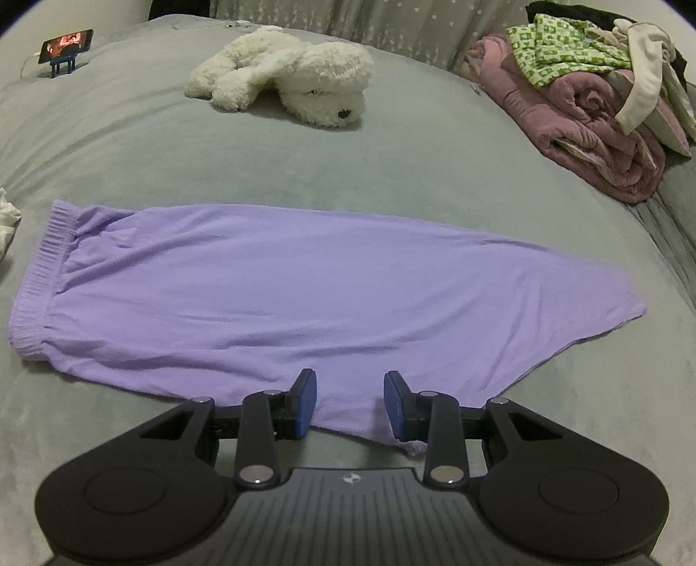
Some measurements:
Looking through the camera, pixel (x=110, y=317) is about 5.9 inches away.
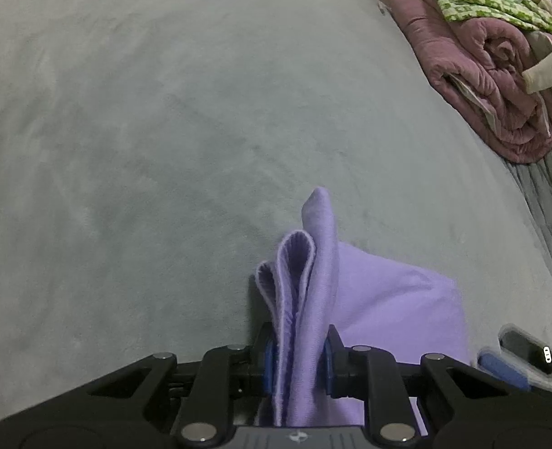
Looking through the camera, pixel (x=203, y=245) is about 6.2 inches away.
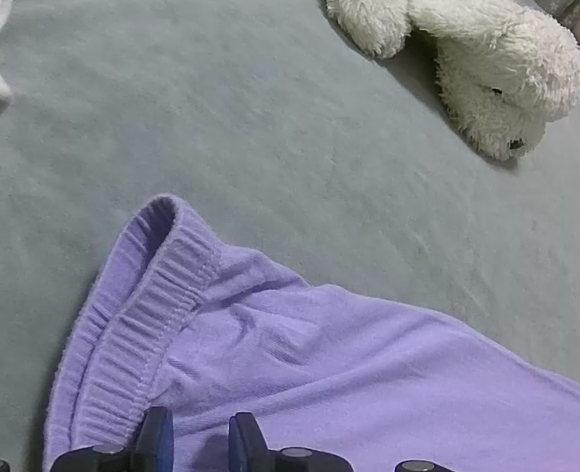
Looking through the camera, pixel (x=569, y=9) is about 79.9 inches away.
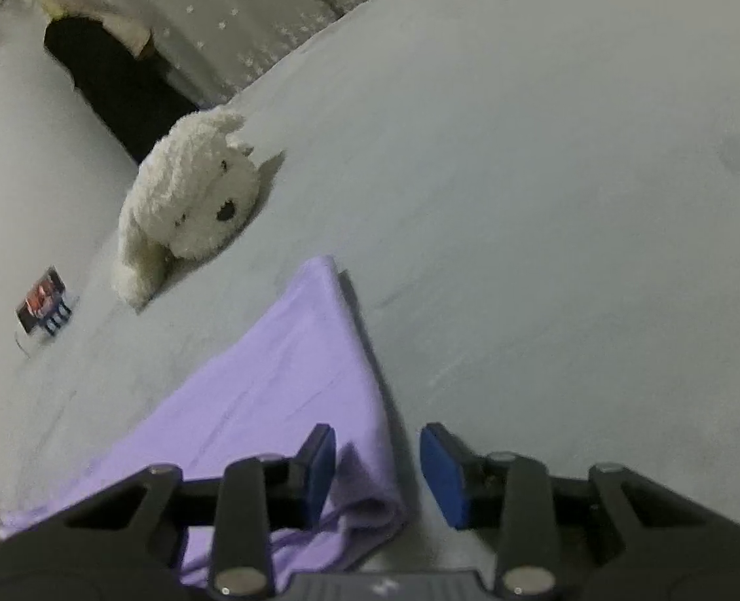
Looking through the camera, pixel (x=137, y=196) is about 17.0 inches away.
